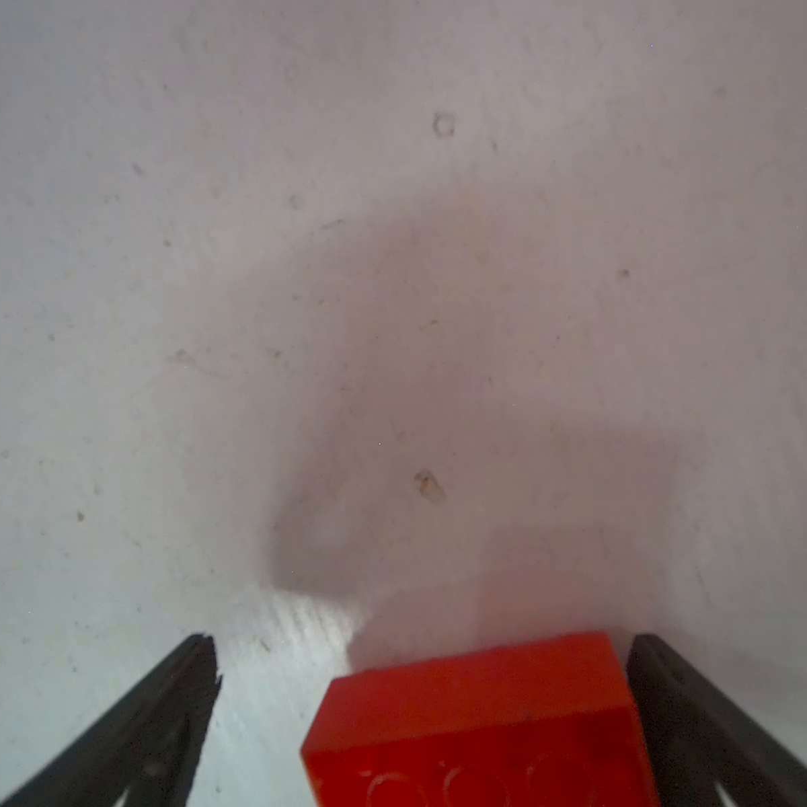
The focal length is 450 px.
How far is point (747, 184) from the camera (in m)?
0.08
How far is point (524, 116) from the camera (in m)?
0.09
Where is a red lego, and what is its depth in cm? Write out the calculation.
Pixel: (507, 727)
Edge pixels: (314, 719), (639, 719)
Apparent size = 639 − 314 = 325 px
Actual size ≈ 6.1 cm
Distance = focal length × actual size / apparent size = 450 × 6.1 / 325 = 8.4 cm
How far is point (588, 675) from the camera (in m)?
0.09
